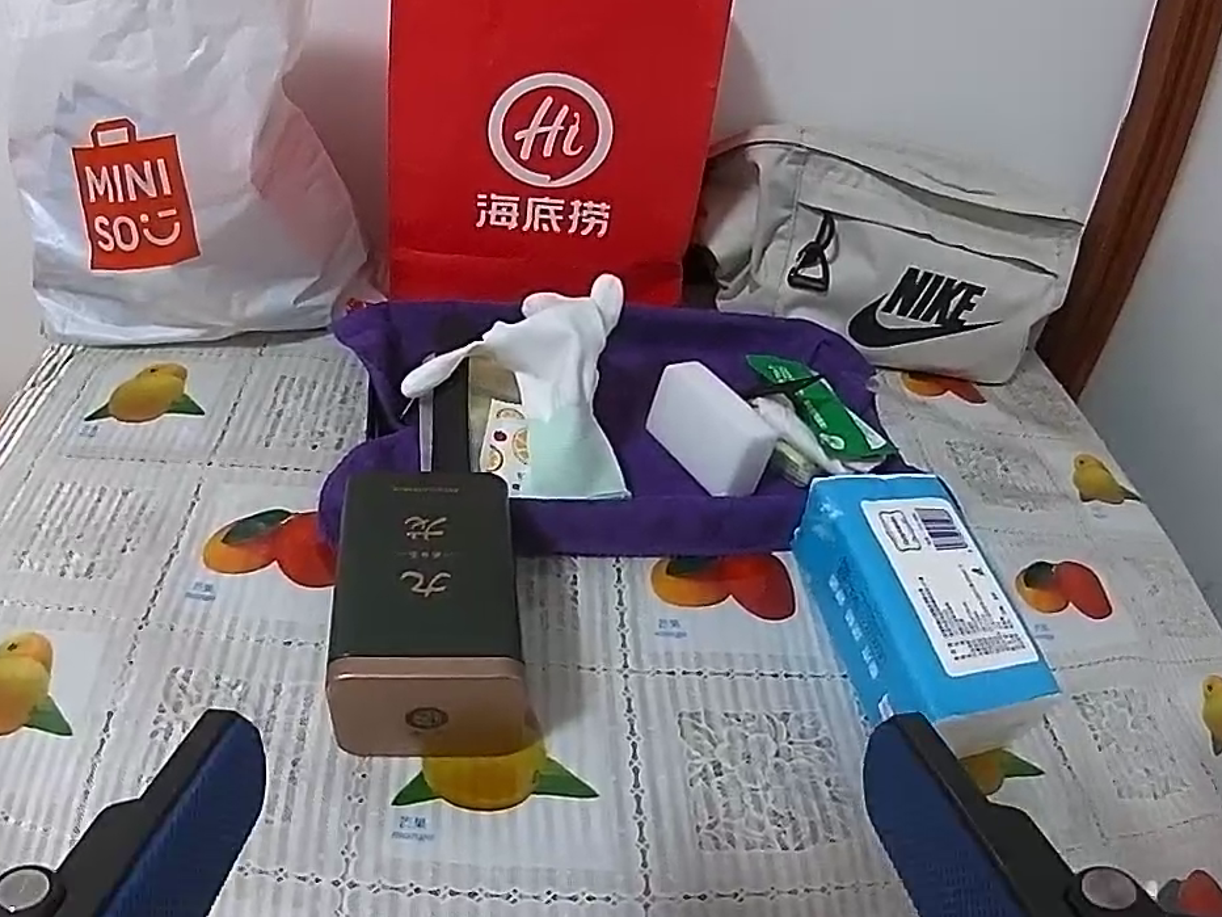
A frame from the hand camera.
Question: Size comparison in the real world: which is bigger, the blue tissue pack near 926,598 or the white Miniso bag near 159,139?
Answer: white Miniso bag

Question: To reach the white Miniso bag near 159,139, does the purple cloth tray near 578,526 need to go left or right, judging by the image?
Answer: left

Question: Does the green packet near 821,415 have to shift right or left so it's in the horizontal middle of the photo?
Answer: left

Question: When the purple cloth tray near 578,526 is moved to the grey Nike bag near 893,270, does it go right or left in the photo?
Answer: right

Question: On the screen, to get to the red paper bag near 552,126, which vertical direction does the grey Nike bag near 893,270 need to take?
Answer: up

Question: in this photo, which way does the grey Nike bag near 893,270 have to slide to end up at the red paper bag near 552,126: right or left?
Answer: left

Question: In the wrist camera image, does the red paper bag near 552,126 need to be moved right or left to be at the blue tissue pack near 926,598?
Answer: right

